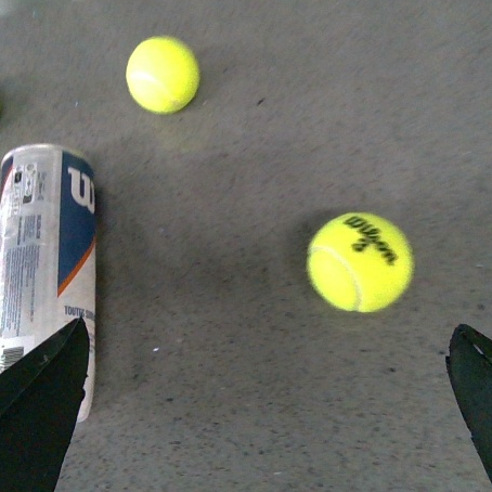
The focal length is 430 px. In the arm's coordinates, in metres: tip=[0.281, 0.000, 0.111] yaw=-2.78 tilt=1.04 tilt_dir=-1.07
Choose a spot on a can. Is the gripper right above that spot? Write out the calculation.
Can: at (44, 280)
Where the gripper would land: (308, 423)
Offset right in the image ≈ -0.171 m
Offset up in the image ≈ 0.088 m
Image right, in the arm's axes = (cos(yaw), sin(yaw)) = (cos(-2.78), sin(-2.78)) = (-0.935, -0.354)
Image up, in the arm's axes = (-sin(yaw), cos(yaw)) = (0.354, -0.935)
Move = offset right · image right + offset up · image up = -0.171 · (-0.935, -0.354) + 0.088 · (0.354, -0.935) = (0.191, -0.022) m
Target = tip + move = (0.281, 0.000) + (0.191, -0.022) = (0.472, -0.022) m
Length of the move = √(0.191² + (-0.022)²) = 0.192 m
Lined up (within 0.02 m)? 0.192 ≥ 0.02, so no
